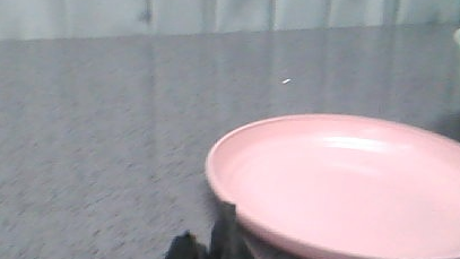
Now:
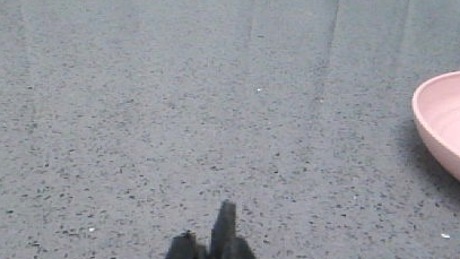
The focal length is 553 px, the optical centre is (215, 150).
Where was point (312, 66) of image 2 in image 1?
[127, 129]
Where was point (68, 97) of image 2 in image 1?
out of view
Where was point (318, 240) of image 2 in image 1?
out of view
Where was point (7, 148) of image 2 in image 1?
out of view
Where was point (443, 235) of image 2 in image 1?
out of view
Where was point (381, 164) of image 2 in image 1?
[190, 224]
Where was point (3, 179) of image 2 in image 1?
out of view
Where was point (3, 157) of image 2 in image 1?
out of view
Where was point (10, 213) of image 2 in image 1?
out of view
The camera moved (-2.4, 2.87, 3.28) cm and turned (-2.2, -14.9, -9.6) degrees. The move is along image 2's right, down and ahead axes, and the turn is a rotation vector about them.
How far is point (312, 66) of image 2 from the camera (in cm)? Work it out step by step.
In image 1: (127, 129)
Lens distortion: small
With the camera's turn undone = (127, 129) rotated by (2.2, 14.9, 9.6) degrees = (278, 106)
Disparity in y = 106 - 66 = 40 px
Pixels from centre = 106 - 150 = -44 px
Depth = (focal length · move down - pixels from centre · move ahead) / disparity = (553 · 2.87 - (-44) · 3.28) / 40 = (1587.11 - (-144.32)) / 40 = 1731.43 / 40 = 43.3 cm
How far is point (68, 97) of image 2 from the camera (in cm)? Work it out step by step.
In image 1: out of view, so can't triangulate
Estimated depth ≈ 35.3 cm
